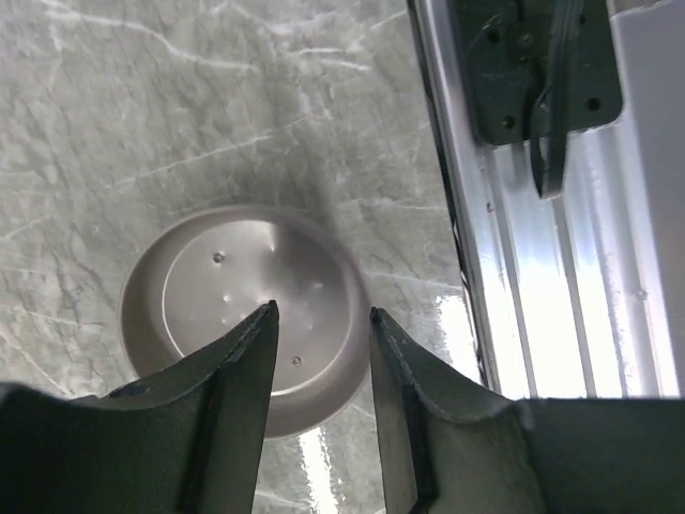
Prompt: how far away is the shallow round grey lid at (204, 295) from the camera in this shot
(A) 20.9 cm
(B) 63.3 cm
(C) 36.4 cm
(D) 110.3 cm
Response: (A) 20.9 cm

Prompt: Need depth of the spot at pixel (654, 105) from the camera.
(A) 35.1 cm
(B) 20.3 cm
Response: (B) 20.3 cm

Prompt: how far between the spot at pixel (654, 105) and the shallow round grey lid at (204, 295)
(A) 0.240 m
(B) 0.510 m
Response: (A) 0.240 m

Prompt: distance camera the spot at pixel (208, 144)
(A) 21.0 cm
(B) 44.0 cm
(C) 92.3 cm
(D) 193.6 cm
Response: (A) 21.0 cm

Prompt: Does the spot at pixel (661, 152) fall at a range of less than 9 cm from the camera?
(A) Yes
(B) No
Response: (B) No

